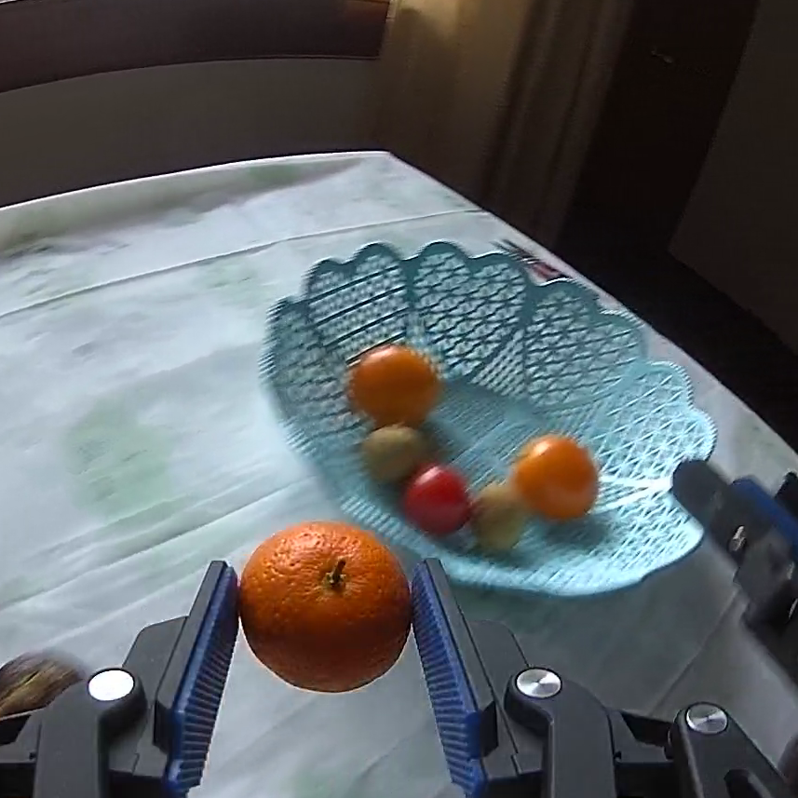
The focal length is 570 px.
### If depth is the z coordinate along the optical axis, pointing away from the lens, is the depth of the orange located at x=322, y=594 higher than that of the small red tomato located at x=436, y=502?
[A] no [B] yes
[A] no

### If both were the same real size, which would look bigger in the photo: the orange located at x=322, y=594 or the small round brown-yellow fruit located at x=395, y=451?
[A] the small round brown-yellow fruit [B] the orange
[B] the orange

### If the photo were rotated 360 degrees, which side would the blue lattice basket located at x=529, y=358 end up on, left or right?
[A] right [B] left
[A] right

### In pixel coordinates where y counts downward from the top row, which of the small round brown-yellow fruit located at x=395, y=451 or the orange located at x=322, y=594 has the larger y value?
[A] the small round brown-yellow fruit [B] the orange
[B] the orange

